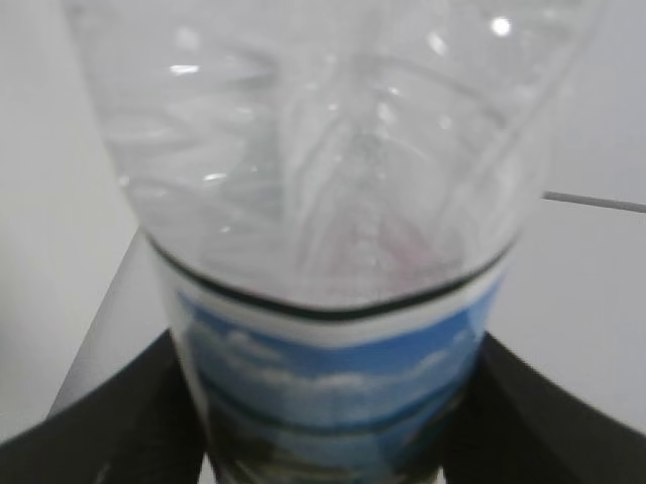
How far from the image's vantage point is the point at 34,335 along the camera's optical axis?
0.302 meters

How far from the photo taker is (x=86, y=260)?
341 millimetres

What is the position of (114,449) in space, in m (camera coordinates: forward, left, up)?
(0.064, 0.027, -0.029)

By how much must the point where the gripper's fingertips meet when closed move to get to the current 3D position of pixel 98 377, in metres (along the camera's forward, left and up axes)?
(0.210, 0.149, -0.077)

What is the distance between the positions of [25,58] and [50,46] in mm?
22

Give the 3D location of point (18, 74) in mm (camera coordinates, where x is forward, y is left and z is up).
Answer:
(265, 163, 80)

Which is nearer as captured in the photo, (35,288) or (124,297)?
(35,288)

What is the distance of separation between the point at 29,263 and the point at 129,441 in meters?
0.268

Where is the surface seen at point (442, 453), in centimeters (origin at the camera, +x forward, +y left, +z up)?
(9.8, -2.3, -4.5)

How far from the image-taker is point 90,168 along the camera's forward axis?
0.334 meters

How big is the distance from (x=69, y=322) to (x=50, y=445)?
0.989 ft

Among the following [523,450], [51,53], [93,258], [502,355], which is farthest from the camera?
[93,258]

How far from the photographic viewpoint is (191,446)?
0.093m

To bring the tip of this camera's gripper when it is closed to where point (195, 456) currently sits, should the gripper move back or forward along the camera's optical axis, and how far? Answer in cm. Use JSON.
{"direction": "back", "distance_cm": 2.6}

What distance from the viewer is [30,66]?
27.3 cm

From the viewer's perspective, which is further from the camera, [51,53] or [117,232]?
[117,232]

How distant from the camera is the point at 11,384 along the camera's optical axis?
0.288m

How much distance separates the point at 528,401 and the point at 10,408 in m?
0.314

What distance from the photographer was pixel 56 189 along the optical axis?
30.4 centimetres

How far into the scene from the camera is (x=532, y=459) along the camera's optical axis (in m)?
0.061

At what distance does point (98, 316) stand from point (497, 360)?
1.089 ft

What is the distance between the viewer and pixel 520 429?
6.7cm

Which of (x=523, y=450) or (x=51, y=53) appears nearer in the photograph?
(x=523, y=450)

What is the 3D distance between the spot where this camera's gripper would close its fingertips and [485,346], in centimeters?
4.2

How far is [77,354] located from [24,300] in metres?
0.069

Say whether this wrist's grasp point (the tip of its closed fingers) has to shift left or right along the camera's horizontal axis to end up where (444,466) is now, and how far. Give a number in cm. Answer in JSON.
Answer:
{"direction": "right", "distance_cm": 2.5}

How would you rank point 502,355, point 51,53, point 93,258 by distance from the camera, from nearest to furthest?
point 502,355 < point 51,53 < point 93,258
